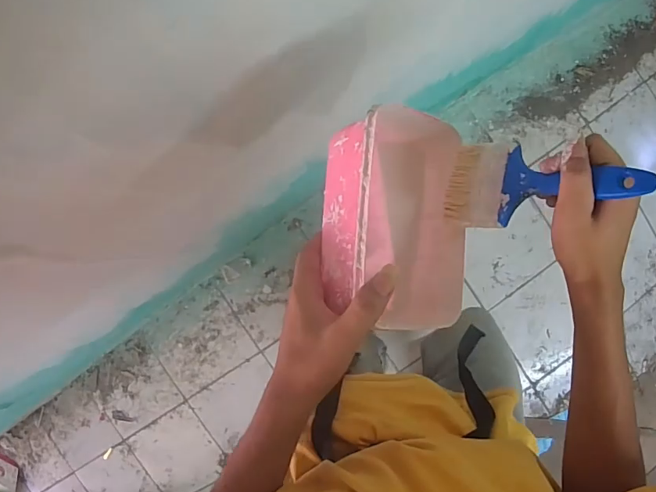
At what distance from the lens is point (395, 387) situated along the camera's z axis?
1.793ft

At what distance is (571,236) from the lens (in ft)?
1.014

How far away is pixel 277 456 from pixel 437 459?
0.122 m

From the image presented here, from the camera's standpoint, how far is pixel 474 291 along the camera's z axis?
1328 millimetres

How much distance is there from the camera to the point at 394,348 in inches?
51.87

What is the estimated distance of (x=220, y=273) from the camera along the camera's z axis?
4.568 feet

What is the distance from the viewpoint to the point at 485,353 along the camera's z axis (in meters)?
0.645

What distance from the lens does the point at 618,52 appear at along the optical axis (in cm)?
127.2

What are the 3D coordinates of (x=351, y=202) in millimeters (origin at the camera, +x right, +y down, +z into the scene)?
(19, -35, 389)

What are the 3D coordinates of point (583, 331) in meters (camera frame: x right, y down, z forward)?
(0.200, 0.067, 0.337)

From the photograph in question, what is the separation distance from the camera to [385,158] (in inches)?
18.18

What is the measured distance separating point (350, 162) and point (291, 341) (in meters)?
0.153

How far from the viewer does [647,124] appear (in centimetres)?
126.0

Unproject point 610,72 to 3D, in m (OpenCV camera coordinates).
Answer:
(0.903, -0.563, 1.283)

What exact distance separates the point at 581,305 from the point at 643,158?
1.271 m
